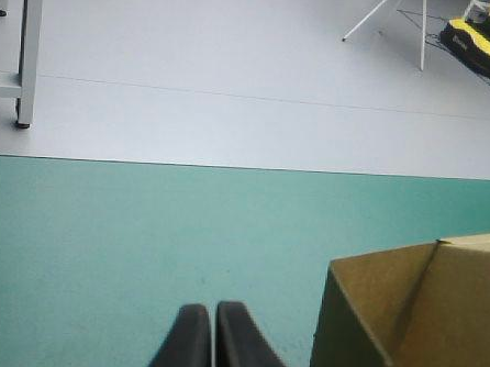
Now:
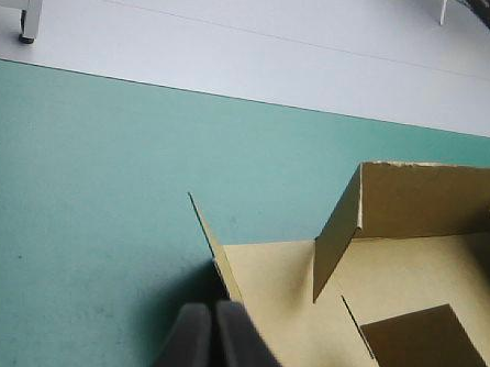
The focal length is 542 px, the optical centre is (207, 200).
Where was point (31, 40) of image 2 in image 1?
[27, 125]
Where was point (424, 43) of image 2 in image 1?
[407, 89]
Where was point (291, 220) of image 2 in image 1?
[260, 276]
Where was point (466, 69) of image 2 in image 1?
[451, 110]
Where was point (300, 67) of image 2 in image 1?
[287, 124]
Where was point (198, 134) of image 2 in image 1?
[167, 203]
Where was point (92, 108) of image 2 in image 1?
[66, 189]
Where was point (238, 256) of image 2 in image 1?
hidden
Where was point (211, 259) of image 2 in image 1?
hidden
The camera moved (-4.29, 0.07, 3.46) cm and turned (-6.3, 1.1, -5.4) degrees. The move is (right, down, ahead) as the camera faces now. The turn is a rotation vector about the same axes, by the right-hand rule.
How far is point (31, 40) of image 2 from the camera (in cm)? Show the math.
Match in image 1: (27, 125)
Lens distortion: small
Corrected for the turn = (27, 125) rotated by (6.3, -1.1, 5.4) degrees = (22, 45)
Parallax in x = 22 − 31 = -9 px, too small to triangulate
Estimated depth ≈ 172.5 cm
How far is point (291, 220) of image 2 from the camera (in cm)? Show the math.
Match in image 1: (260, 276)
Lens distortion: small
Corrected for the turn = (260, 276) rotated by (6.3, -1.1, 5.4) degrees = (245, 220)
Parallax in x = 245 − 291 = -46 px
Pixels from centre = 245 − 207 = 38 px
Depth = (focal length × move right − pixels from centre × move ahead) / parallax = (542 × (-4.29) − 38 × 3.46) / (-46) = (-2325.18 − 131.48) / (-46) = -2456.66 / (-46) = 53.4 cm
